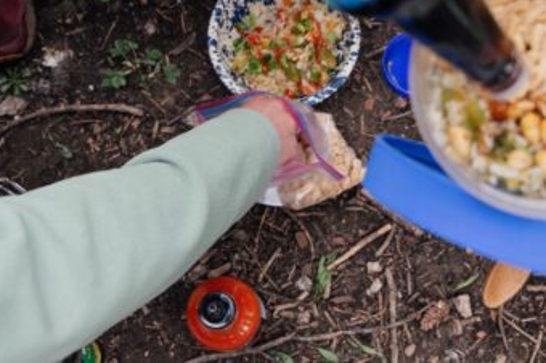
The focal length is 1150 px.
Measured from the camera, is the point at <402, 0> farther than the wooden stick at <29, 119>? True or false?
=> false
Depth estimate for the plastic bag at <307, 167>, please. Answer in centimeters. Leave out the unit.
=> 97.4
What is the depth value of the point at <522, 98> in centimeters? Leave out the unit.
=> 70.3
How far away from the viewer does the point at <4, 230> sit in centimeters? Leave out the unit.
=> 74.0
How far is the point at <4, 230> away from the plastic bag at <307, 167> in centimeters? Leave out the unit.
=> 30.2
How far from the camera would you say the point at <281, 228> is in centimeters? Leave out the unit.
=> 103.4
